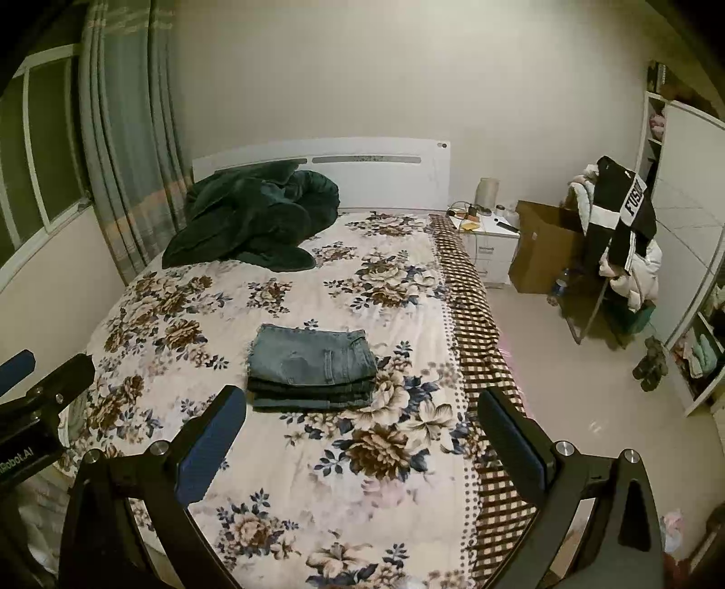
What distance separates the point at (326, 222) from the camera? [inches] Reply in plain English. The camera is separated from the point at (326, 222) by 62.8 in.
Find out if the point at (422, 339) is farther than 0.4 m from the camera Yes
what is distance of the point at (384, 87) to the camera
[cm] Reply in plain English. From the lens, the point at (384, 87) is about 140.7 cm away.
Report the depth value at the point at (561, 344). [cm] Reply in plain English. From the lens, the point at (561, 344) is about 153.9 cm away.
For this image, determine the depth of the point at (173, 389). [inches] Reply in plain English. Along the camera's viewing axis, the point at (173, 389) is 29.8 in out.
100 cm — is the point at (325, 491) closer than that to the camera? Yes
